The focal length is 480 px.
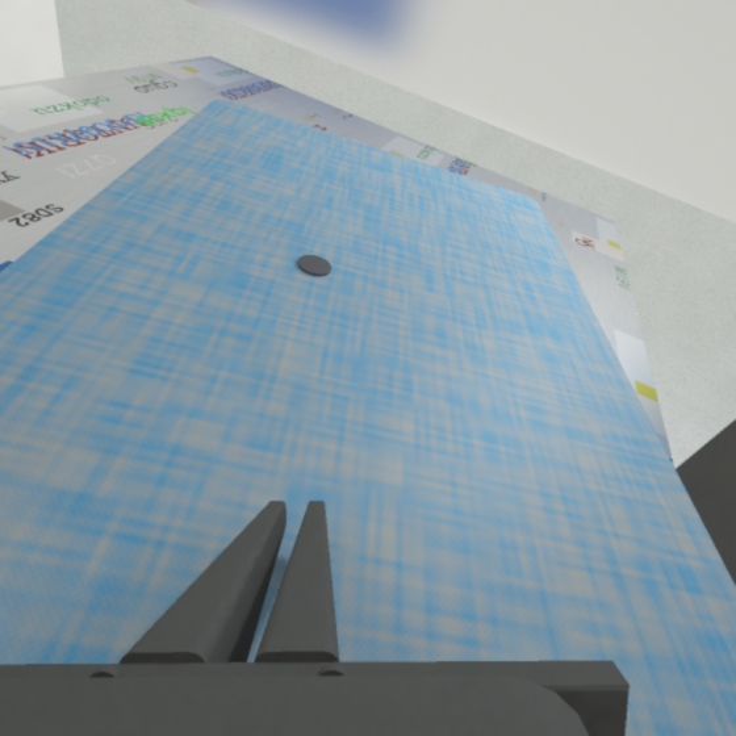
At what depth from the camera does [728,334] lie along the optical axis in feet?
7.574

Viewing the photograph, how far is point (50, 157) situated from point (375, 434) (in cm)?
27.7

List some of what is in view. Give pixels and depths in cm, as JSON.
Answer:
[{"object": "coin", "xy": [314, 266], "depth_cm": 28.5}]

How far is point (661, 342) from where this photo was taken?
2.049 m

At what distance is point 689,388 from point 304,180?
6.420 ft

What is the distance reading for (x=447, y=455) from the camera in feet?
0.682

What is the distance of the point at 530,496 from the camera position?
0.204 m

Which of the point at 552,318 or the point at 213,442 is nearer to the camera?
the point at 213,442

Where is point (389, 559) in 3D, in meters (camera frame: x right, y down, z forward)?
(0.008, 0.066, 0.166)

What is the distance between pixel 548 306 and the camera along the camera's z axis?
13.18 inches

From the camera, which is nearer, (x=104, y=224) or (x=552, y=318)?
(x=104, y=224)

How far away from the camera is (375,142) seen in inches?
19.72

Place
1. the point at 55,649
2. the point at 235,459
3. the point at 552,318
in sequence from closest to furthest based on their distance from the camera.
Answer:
1. the point at 55,649
2. the point at 235,459
3. the point at 552,318

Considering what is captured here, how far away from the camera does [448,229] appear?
384 mm

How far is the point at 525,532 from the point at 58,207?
291mm

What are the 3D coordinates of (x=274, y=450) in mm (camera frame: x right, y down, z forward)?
(-36, 32, 185)

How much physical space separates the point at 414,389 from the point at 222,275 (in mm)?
120

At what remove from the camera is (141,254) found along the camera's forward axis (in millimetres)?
250
